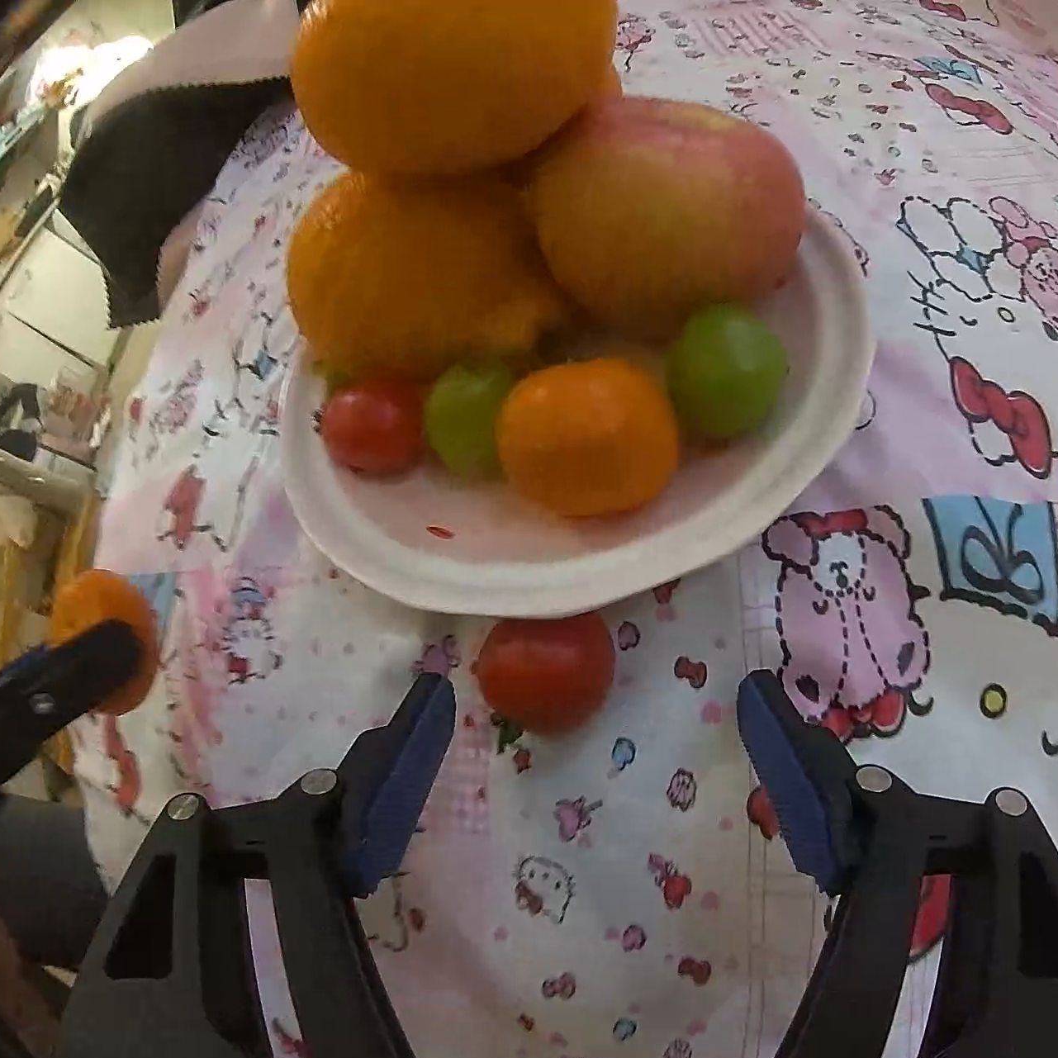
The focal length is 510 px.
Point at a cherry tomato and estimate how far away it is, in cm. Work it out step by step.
Pixel: (547, 671)
Endpoints: (478, 681), (614, 671)
Span in pixels = sqrt((614 - 478)^2 + (681 - 671)^2) = 136 px
Actual span: about 3.3 cm
Depth = focal length * actual span / span in pixels = 510 * 3.3 / 136 = 12.4 cm
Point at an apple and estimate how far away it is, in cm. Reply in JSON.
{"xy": [665, 206], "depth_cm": 9.8}
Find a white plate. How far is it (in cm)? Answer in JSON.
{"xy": [727, 507], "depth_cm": 11.2}
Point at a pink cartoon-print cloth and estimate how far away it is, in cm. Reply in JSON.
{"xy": [1029, 578], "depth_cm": 10.1}
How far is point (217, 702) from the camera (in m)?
0.15
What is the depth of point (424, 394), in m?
0.14
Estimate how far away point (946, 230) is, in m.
0.14
